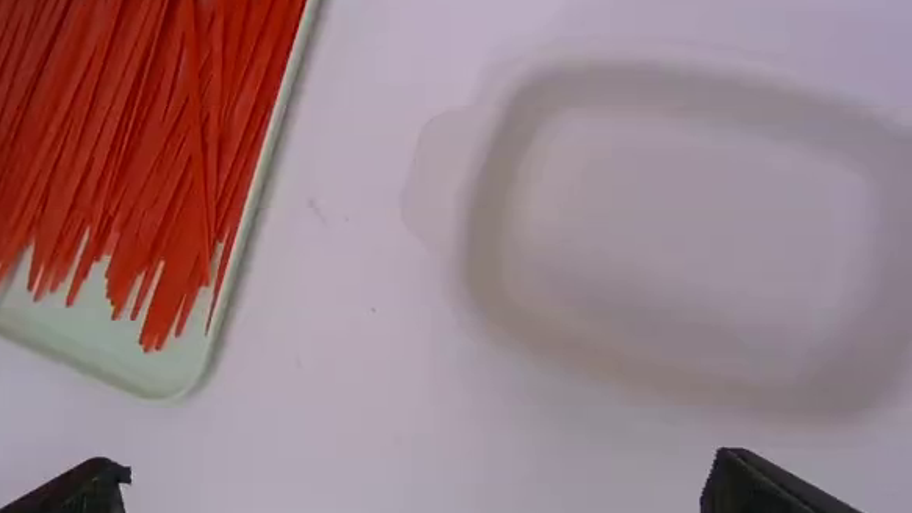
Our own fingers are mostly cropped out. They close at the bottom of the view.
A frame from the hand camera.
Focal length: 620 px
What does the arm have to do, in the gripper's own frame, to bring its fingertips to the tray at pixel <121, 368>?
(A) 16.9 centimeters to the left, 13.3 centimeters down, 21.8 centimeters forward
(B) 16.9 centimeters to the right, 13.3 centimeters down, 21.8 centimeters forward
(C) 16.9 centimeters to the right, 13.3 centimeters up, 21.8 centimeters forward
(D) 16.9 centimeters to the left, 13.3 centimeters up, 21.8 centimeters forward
(A) 16.9 centimeters to the left, 13.3 centimeters down, 21.8 centimeters forward

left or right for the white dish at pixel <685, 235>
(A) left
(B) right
(B) right

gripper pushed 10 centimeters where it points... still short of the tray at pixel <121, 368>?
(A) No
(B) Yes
(B) Yes

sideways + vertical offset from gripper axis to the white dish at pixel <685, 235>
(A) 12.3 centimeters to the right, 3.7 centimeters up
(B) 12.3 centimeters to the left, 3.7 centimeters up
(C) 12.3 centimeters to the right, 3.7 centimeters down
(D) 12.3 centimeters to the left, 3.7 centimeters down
(C) 12.3 centimeters to the right, 3.7 centimeters down

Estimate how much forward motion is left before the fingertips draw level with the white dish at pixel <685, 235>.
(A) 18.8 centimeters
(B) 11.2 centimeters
(A) 18.8 centimeters

